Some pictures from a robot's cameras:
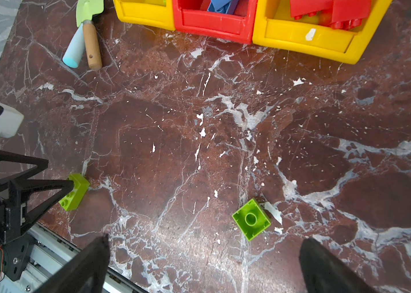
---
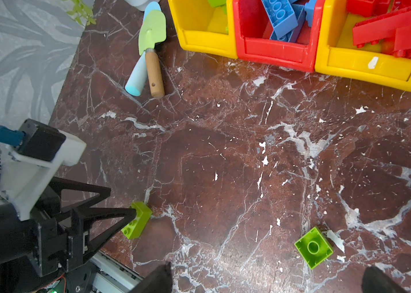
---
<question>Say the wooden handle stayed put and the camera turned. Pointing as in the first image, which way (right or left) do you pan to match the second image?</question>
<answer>left</answer>
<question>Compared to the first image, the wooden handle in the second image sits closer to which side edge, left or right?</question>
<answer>right</answer>
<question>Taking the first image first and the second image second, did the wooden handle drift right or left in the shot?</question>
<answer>right</answer>
